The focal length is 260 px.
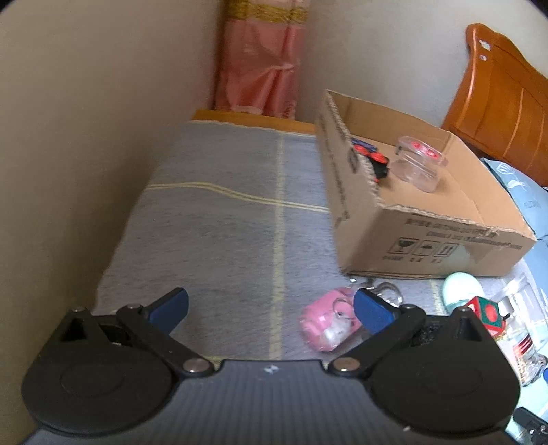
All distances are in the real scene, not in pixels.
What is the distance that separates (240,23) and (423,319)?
70.7cm

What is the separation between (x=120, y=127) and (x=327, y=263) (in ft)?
0.911

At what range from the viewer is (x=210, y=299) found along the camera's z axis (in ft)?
0.555

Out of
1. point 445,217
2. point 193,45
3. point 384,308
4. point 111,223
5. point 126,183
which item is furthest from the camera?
point 193,45

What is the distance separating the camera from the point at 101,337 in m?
0.065

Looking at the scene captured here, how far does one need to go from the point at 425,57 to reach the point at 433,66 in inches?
2.22

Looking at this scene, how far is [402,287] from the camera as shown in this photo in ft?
0.663

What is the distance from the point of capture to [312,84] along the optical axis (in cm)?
90.3

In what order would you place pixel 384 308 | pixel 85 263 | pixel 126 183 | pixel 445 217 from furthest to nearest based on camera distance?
pixel 126 183
pixel 85 263
pixel 445 217
pixel 384 308

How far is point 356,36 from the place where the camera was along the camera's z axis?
731 millimetres

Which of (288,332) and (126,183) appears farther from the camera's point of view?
(126,183)

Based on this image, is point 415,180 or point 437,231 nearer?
point 437,231

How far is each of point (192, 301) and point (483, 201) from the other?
390 millimetres

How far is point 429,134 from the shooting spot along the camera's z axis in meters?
0.346

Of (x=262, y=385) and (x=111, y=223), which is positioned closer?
(x=262, y=385)

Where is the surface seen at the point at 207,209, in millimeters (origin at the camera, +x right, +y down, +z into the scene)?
(-57, -18, 222)

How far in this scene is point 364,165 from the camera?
0.171m

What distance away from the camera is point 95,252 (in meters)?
0.239

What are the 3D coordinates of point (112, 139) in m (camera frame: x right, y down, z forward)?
(-0.183, -0.105, 0.240)

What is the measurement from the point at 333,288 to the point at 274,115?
0.628 meters

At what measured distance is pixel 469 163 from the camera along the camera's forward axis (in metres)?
0.305

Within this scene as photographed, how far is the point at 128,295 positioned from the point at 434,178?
0.352 m

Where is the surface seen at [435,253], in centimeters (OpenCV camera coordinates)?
(13.6, 2.0, 18.1)
